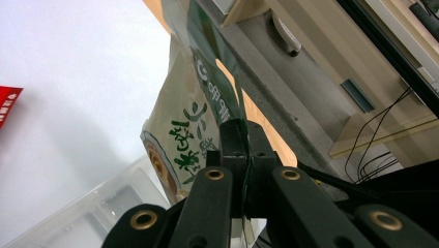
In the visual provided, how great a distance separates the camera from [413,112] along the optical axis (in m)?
1.094

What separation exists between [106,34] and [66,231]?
0.947 ft

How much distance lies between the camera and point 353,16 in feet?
2.621

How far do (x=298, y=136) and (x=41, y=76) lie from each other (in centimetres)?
136.8

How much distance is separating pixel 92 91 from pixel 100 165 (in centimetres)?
10.8

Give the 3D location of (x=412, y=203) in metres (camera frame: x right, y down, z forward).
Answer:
(0.783, 0.322, 0.904)

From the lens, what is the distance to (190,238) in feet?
0.157

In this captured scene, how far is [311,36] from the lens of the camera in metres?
1.256

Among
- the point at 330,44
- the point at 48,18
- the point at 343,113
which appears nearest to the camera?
the point at 48,18

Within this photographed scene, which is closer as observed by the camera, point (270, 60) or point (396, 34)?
point (396, 34)

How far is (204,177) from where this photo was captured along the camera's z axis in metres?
0.069

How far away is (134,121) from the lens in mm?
321

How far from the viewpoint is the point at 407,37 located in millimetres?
981

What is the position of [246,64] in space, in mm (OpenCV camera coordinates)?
(186, -395, 1501)

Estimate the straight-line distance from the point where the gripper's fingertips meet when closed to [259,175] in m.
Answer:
0.036

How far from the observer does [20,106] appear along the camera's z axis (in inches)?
10.38

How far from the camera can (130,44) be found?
1.236 feet

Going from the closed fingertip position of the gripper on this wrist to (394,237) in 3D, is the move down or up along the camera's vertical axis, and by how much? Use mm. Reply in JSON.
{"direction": "down", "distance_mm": 18}

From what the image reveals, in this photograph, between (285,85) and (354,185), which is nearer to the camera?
(354,185)

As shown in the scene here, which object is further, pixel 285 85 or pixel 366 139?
pixel 285 85

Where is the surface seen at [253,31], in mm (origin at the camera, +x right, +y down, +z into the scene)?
(259, -702, 1705)

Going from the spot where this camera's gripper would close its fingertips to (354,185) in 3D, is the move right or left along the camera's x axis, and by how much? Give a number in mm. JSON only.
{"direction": "right", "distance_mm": 677}

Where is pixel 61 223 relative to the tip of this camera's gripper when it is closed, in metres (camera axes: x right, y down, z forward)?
(-0.174, 0.099, 0.122)

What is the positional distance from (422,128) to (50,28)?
1475 millimetres

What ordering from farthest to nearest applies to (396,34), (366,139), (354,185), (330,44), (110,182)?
(366,139)
(330,44)
(354,185)
(396,34)
(110,182)

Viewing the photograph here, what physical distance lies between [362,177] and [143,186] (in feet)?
5.263

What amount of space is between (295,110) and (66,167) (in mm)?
1459
